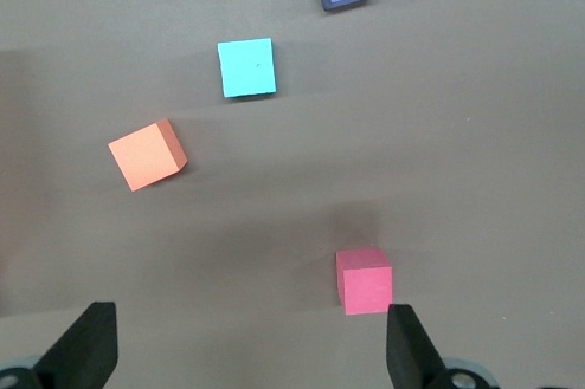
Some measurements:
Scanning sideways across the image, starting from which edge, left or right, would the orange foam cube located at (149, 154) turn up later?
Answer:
right
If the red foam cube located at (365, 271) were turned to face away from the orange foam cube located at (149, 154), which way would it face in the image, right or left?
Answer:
right
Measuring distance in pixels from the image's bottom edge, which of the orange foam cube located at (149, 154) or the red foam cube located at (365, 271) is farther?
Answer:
the orange foam cube
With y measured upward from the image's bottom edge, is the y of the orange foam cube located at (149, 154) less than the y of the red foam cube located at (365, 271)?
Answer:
no
